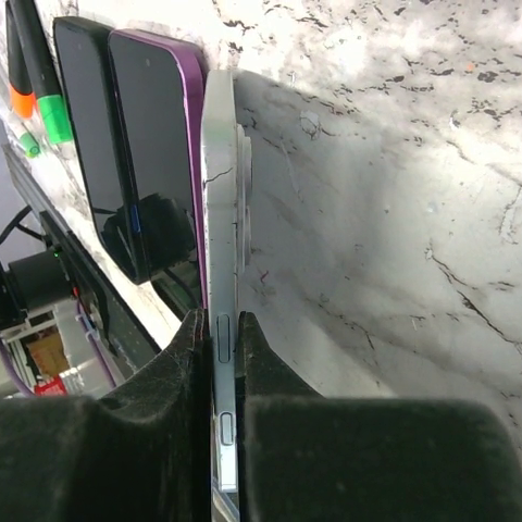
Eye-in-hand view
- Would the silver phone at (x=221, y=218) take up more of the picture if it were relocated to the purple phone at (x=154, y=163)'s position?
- no
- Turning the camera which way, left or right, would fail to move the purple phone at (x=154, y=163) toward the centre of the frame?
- right
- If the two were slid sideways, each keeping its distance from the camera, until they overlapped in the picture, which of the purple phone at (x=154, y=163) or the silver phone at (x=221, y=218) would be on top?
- the silver phone
